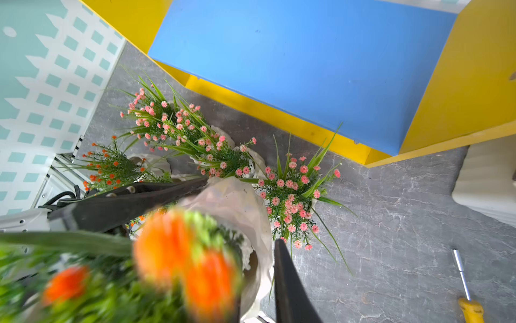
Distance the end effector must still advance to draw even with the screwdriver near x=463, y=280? About 131 mm.
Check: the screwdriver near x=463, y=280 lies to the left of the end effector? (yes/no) no
